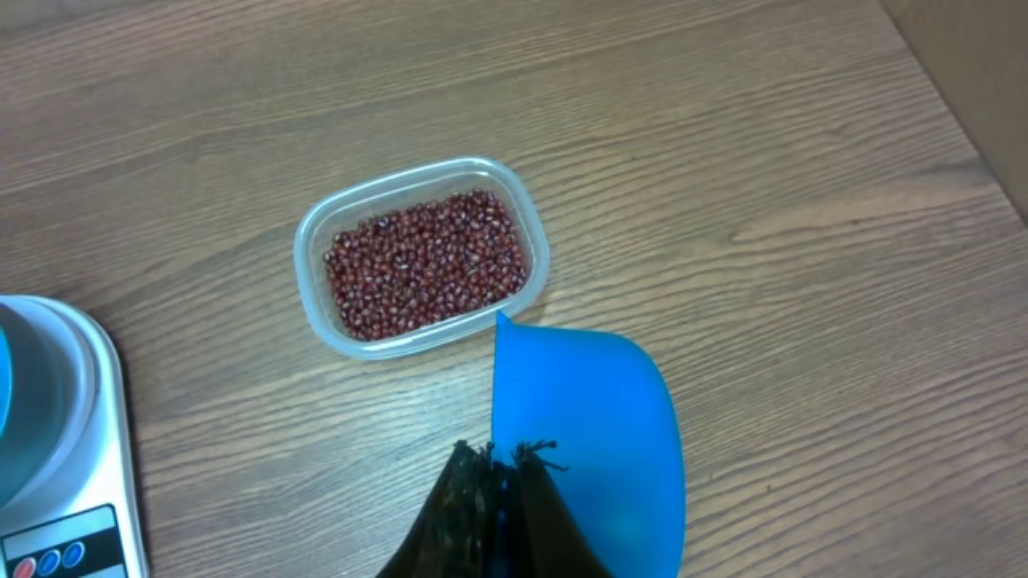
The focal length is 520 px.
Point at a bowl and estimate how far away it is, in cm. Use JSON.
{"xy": [426, 183], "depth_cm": 36.5}
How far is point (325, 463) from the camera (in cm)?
36.9
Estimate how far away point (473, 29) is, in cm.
48.1
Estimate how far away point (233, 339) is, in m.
0.390
